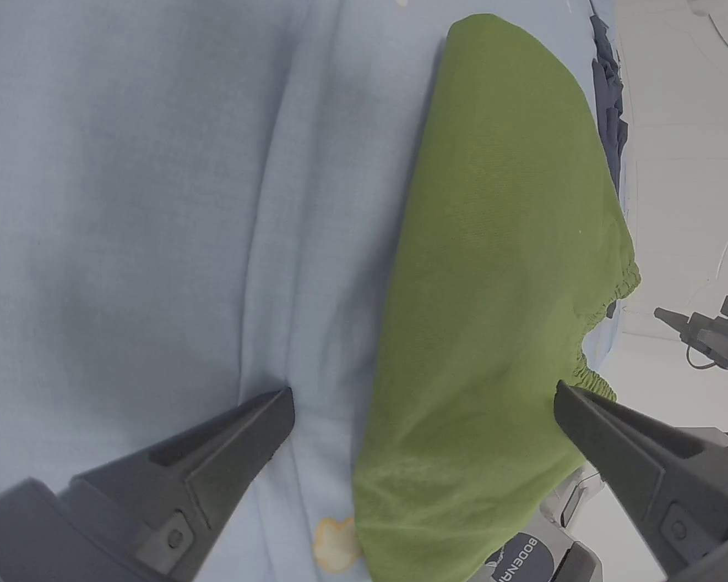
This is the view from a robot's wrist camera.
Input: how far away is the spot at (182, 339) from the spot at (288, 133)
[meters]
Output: 0.058 meters
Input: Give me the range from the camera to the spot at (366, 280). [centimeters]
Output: 9.2 centimeters
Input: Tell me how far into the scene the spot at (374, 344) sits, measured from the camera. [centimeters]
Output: 9.9 centimeters
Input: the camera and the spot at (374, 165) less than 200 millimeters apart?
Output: Yes
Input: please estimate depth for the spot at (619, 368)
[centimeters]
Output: 73.1 centimeters
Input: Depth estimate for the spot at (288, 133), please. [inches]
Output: 2.7 inches
